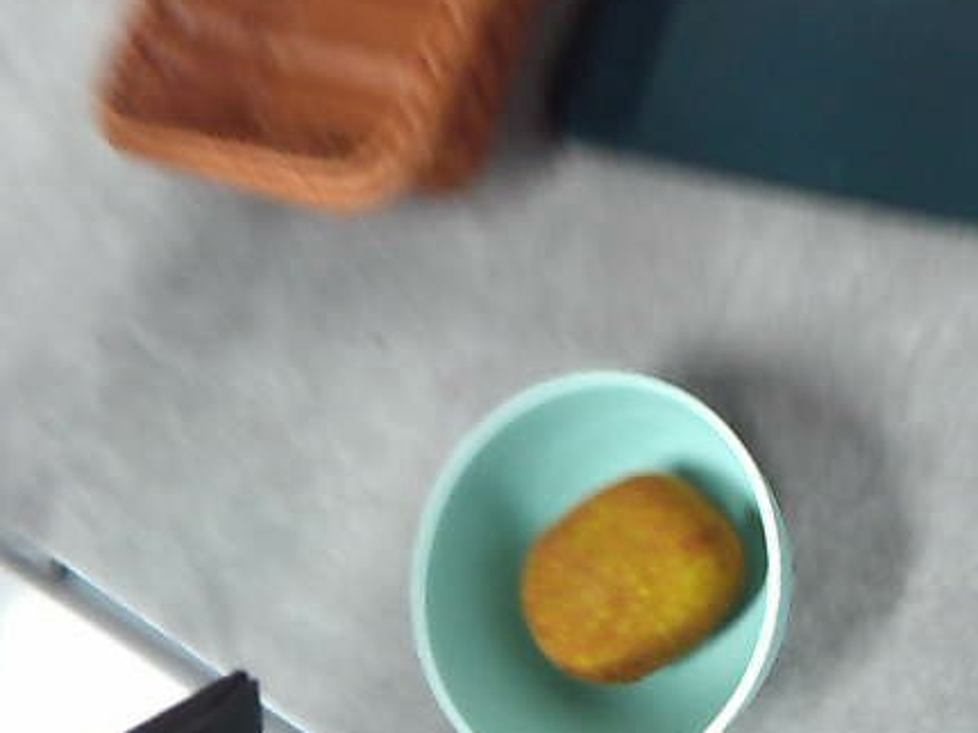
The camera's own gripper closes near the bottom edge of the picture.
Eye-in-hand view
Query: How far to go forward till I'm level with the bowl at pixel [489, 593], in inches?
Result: 7.6 inches
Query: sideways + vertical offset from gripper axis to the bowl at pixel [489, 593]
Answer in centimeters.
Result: left 4.9 centimeters, then down 9.2 centimeters
